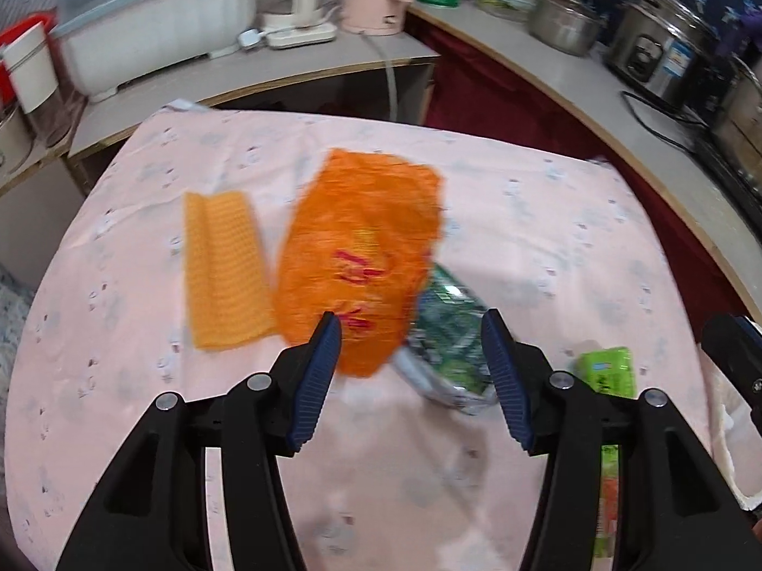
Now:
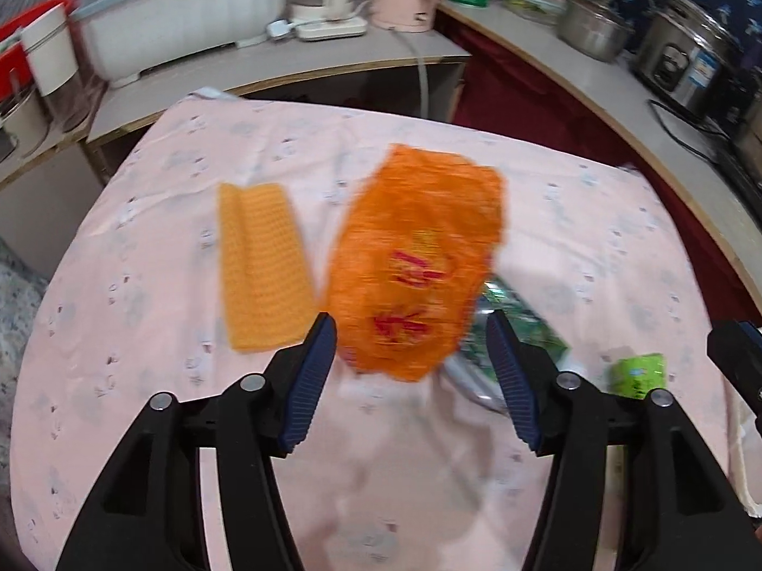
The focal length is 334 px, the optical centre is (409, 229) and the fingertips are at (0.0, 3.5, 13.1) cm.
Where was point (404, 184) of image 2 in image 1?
[342, 186]
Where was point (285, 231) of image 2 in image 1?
[245, 236]
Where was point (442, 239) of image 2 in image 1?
[381, 238]
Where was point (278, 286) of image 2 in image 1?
[238, 288]
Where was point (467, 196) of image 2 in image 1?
[402, 195]
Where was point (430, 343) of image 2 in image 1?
[374, 339]
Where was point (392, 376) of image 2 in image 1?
[343, 372]
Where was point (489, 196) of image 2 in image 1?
[424, 193]
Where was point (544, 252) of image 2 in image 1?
[503, 247]
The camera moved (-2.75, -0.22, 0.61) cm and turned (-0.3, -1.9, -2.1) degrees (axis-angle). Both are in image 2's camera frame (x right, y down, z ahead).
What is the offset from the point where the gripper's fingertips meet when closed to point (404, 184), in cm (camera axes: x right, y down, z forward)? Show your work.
In image 1: (342, 186)
Lens distortion: small
With the camera's turn undone = (342, 186) rotated by (0.3, 1.9, 2.1) degrees = (355, 182)
Disparity in x = 355 - 404 = -49 px
Pixels from centre = 355 - 409 = -54 px
Depth = (focal length * move right - pixels from centre * move ahead) / disparity = (334 * (-2.75) - (-54) * 0.61) / (-49) = (-918.5 - (-32.94)) / (-49) = -885.56 / (-49) = 18.1 cm
Right of the camera = (x - centre x) * depth / focal length = (404 - 409) * 18.1 / 334 = -0.3 cm
Down from the camera = (y - centre y) * depth / focal length = (184 - 229) * 18.1 / 334 = -2.4 cm
From the fingertips = (right, down, depth) - fingertips = (-0.3, -2.4, 18.1) - (0.0, 3.5, 13.1) = (-0.3, -5.9, 5.0) cm
Between the fingers? no
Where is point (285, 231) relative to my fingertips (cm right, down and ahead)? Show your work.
In image 1: (245, 236)
Lens distortion: too large to triangulate
Depth by eye ≈ 23.8 cm
Right of the camera ≈ -9.3 cm
Down from the camera ≈ 0.1 cm
From the fingertips = (right, down, depth) - fingertips = (-9.3, 0.1, 23.8) - (0.0, 3.5, 13.1) = (-9.3, -3.4, 10.7) cm
Between the fingers? no
